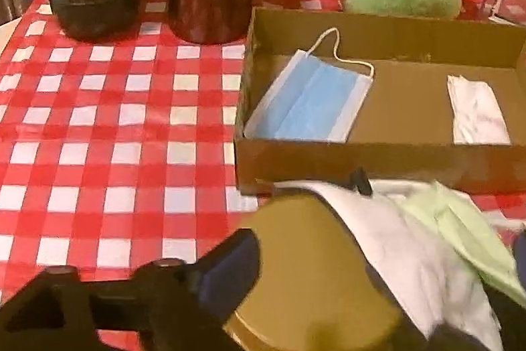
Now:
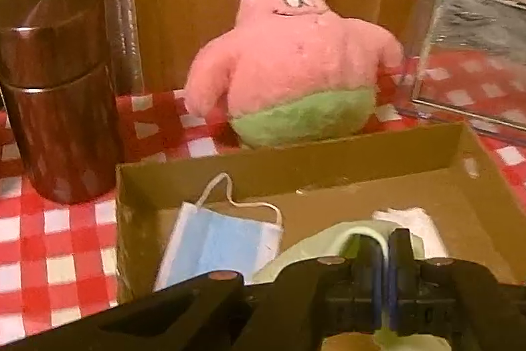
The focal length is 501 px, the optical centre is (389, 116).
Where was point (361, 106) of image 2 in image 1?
[449, 5]
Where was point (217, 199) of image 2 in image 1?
[325, 54]
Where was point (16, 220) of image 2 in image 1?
[153, 48]
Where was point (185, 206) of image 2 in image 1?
[298, 52]
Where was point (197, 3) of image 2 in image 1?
out of view
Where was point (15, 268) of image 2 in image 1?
[146, 77]
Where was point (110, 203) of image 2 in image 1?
[235, 45]
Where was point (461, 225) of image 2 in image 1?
[516, 103]
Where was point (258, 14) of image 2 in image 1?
out of view
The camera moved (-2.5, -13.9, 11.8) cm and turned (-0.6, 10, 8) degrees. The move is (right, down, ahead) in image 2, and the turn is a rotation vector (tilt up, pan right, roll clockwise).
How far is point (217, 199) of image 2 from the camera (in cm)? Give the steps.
Match in image 1: (325, 54)
Lens distortion: too large to triangulate
Depth ≈ 44.2 cm
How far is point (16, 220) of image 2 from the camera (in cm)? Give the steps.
Match in image 1: (153, 48)
Lens distortion: too large to triangulate
Depth ≈ 37.2 cm
